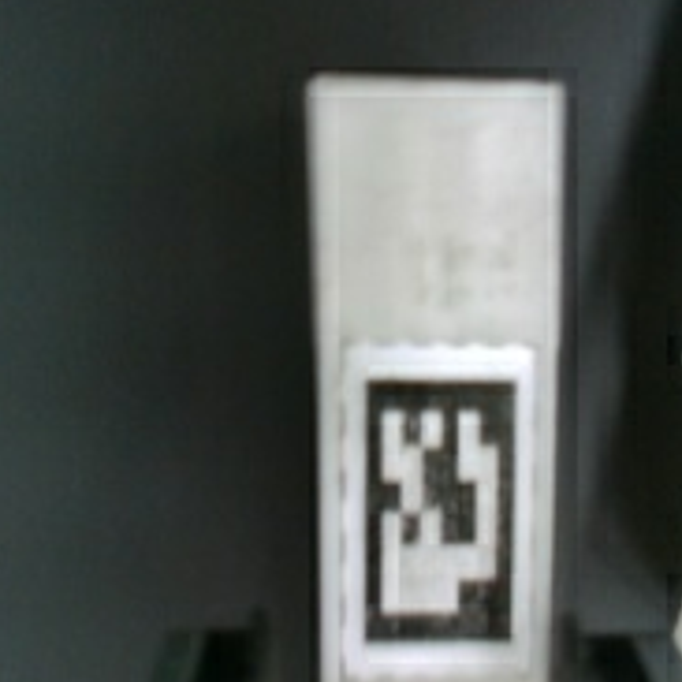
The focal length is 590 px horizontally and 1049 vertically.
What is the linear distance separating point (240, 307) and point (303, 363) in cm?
1.2

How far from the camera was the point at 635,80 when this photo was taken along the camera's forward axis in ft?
0.333

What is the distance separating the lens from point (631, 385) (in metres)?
0.105

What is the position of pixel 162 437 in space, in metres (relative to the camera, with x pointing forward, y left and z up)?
(0.106, 0.031, -0.010)

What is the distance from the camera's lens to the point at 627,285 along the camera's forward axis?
0.342 feet

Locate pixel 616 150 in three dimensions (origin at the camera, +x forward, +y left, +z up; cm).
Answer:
(10.2, -4.9, 1.9)

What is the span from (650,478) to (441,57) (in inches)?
2.30

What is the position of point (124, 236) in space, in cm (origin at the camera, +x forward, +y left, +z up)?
(10.3, 3.7, 1.0)

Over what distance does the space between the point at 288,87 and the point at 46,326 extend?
47mm

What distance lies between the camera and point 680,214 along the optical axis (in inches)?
4.07

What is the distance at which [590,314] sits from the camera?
10.4cm

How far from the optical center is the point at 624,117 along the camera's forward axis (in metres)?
0.102

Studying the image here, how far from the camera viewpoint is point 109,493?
0.349 ft

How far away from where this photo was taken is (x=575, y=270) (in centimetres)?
10.4

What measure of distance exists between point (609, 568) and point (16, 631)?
10.8 cm

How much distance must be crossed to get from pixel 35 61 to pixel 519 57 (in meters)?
0.081

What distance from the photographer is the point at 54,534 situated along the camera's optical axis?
0.107 metres
